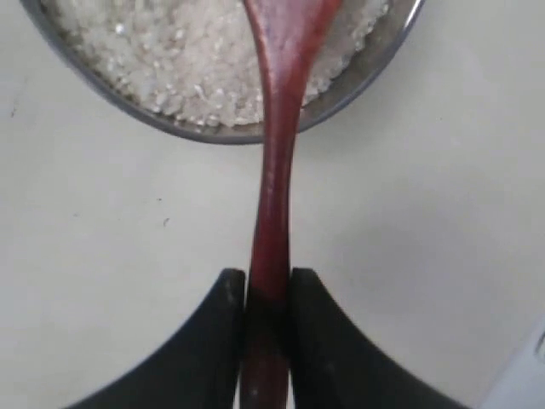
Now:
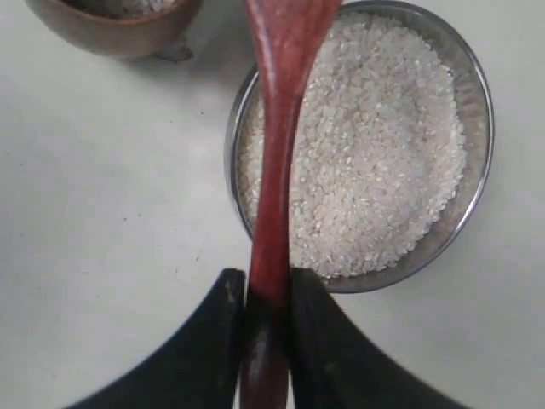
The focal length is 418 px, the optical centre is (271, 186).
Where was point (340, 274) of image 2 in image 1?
[219, 121]
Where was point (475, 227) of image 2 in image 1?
[406, 91]
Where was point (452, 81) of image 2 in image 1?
out of view
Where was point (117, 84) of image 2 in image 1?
out of view
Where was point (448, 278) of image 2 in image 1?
[371, 155]
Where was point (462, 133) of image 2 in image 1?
out of view
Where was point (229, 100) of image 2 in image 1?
out of view
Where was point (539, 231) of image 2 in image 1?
[476, 101]
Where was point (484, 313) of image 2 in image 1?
[409, 199]
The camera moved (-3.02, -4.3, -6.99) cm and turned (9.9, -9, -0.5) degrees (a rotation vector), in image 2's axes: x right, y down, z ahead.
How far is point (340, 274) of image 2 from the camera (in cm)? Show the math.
Match in image 1: (219, 121)
Lens distortion: small
Without the rotation = (219, 121) rotated by (-9.9, 9, 0.5) degrees = (286, 194)
Parallax in y = 194 - 274 = -80 px
Pixels from centre = 194 - 186 = 8 px
Depth = (focal length · move down - pixels from centre · move ahead) / parallax = (418 · (-4.3) - 8 · (-6.99)) / (-80) = (-1797.4 - (-55.92)) / (-80) = -1741.48 / (-80) = 21.8 cm
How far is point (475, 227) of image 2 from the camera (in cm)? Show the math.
Match in image 1: (406, 91)
Lens distortion: small
Without the rotation = (406, 91) rotated by (-9.9, 9, 0.5) degrees = (479, 163)
Parallax in y = 163 - 227 = -64 px
Pixels from centre = 163 - 186 = -23 px
Depth = (focal length · move down - pixels from centre · move ahead) / parallax = (418 · (-4.3) - (-23) · (-6.99)) / (-64) = (-1797.4 - 160.77) / (-64) = -1958.17 / (-64) = 30.6 cm
